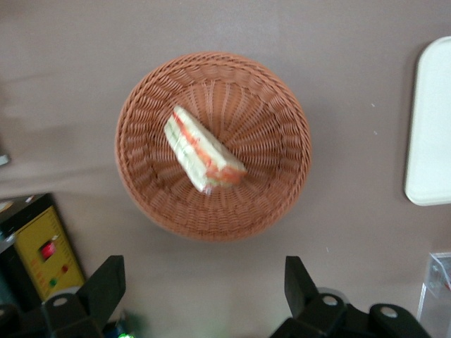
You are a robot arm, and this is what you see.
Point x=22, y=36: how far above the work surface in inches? 0.0
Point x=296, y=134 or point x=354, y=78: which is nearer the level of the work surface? point x=354, y=78
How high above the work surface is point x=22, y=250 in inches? 4.3
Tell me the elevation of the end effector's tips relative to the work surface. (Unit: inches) 12.2
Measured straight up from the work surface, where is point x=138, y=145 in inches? 1.2
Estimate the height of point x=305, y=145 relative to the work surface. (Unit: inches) 2.2
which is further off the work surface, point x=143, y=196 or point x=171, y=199 point x=143, y=196
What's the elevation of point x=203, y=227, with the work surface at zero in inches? 1.9
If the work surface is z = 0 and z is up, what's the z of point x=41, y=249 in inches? 3.0
